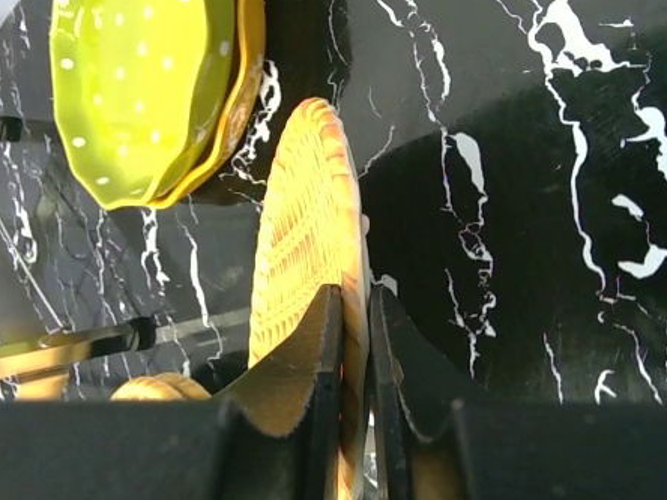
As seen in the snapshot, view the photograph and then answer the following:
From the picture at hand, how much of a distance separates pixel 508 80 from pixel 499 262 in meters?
0.07

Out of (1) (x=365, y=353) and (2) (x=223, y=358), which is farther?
(2) (x=223, y=358)

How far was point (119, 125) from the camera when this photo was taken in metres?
0.36

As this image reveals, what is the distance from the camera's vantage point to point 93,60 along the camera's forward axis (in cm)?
38.6

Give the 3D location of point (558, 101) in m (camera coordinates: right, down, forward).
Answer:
(0.083, -0.055, 0.212)

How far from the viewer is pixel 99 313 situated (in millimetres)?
450

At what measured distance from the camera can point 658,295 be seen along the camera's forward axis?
0.640ft

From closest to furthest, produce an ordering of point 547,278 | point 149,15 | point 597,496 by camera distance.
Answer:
point 597,496 → point 547,278 → point 149,15

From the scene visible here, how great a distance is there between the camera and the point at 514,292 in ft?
0.76

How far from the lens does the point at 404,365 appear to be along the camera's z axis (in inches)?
3.65

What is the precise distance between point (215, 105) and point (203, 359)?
0.530 ft

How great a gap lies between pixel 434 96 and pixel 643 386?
0.14 m

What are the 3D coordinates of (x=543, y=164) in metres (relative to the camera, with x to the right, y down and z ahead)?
(0.079, -0.032, 0.218)

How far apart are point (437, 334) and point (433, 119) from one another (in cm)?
9.3

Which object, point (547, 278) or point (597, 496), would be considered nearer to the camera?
point (597, 496)

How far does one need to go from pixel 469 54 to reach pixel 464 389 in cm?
18.4

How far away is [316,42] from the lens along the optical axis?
11.31 inches

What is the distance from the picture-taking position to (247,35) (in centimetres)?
28.5

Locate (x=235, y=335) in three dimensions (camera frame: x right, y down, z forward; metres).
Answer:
(-0.057, 0.049, 0.348)

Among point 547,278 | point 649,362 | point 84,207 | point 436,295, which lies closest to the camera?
point 649,362

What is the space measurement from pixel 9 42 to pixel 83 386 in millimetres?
308

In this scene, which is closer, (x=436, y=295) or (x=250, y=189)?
(x=436, y=295)

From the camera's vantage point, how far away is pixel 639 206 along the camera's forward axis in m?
0.20
